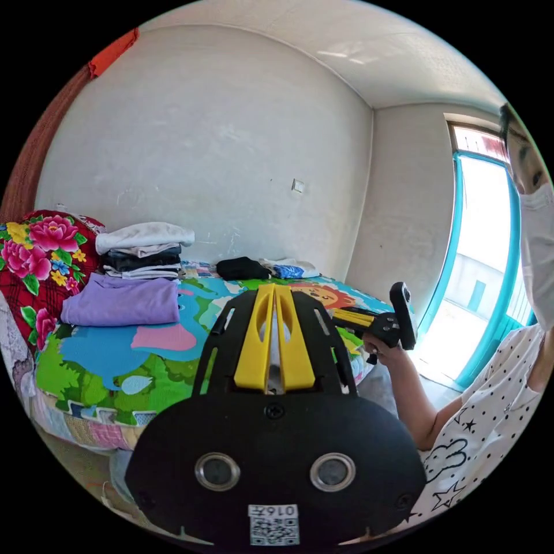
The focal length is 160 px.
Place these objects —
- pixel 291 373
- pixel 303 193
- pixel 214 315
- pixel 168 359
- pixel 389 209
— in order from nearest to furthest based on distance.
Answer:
pixel 291 373 → pixel 168 359 → pixel 214 315 → pixel 303 193 → pixel 389 209

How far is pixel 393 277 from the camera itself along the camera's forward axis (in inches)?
63.68

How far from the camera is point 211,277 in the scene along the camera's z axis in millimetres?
862

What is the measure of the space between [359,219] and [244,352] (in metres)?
2.30

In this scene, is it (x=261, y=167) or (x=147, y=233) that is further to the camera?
(x=261, y=167)

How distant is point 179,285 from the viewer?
0.66 metres

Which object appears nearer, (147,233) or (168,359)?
(168,359)

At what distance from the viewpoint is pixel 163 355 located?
290 millimetres

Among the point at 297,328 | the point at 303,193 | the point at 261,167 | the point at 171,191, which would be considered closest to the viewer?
the point at 297,328

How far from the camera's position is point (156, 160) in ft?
2.07

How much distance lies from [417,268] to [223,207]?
1.95m

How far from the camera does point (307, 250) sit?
160.4 centimetres

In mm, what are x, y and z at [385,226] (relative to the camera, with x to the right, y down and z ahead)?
(1277, -678, 1682)

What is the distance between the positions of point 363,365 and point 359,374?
30mm

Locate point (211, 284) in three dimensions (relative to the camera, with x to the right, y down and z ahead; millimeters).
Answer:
(-342, 11, 760)

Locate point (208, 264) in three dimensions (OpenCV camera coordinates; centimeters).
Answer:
(-51.8, -12.4, 108.5)

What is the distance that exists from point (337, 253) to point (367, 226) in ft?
1.89

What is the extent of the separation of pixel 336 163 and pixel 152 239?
1.78 metres

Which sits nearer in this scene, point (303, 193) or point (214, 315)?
point (214, 315)

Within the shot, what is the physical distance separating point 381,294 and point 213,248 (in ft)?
6.10

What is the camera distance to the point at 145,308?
1.169 ft

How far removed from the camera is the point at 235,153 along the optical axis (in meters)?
0.90

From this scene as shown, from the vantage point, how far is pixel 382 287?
5.696ft
